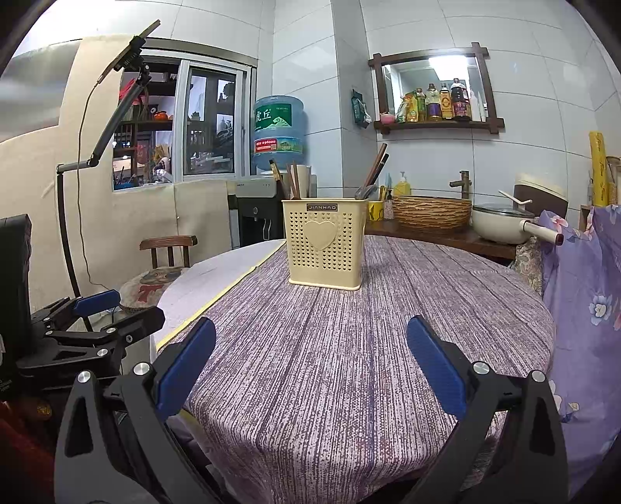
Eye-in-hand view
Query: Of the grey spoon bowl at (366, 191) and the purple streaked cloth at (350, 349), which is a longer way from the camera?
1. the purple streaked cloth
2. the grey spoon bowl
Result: 2
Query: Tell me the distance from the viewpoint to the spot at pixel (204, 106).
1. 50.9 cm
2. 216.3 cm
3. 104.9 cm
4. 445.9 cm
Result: 3
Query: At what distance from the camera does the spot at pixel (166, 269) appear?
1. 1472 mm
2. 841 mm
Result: 2
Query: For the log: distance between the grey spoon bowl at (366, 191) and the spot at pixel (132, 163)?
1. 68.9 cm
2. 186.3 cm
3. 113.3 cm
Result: 3
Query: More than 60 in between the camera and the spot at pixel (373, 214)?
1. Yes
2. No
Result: 2
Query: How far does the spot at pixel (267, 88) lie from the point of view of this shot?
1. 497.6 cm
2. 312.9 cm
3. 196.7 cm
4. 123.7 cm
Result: 4
